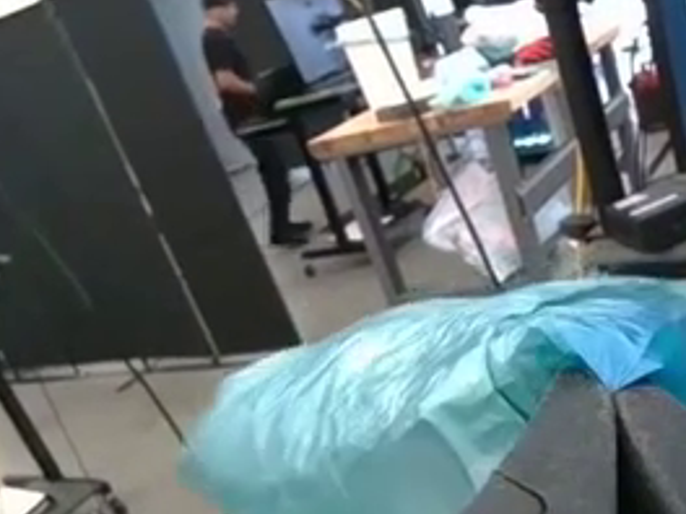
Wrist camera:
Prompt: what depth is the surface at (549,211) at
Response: 2.855 m.

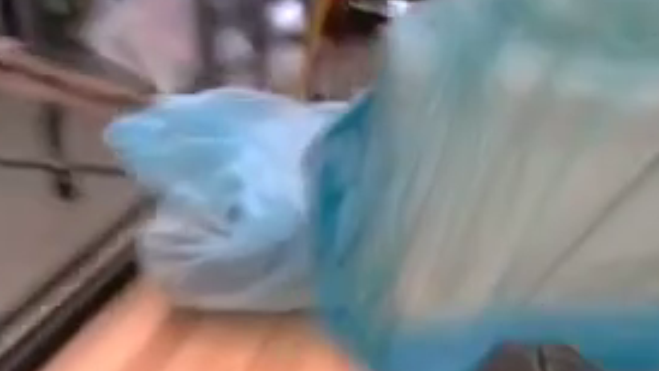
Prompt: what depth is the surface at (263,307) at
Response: 0.624 m.

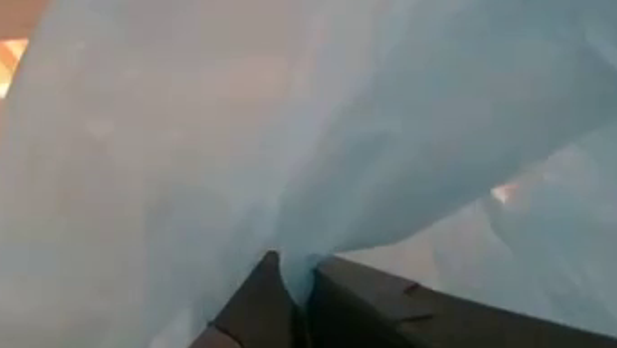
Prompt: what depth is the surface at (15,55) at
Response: 0.618 m.

